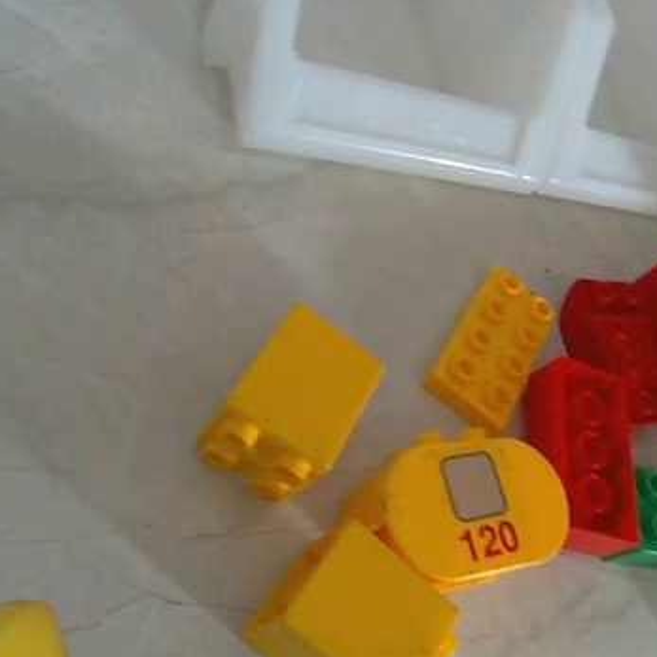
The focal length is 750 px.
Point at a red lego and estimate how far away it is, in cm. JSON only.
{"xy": [576, 409], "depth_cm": 26.1}
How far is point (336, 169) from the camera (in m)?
0.281
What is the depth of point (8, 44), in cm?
23.2
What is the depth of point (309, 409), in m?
0.195
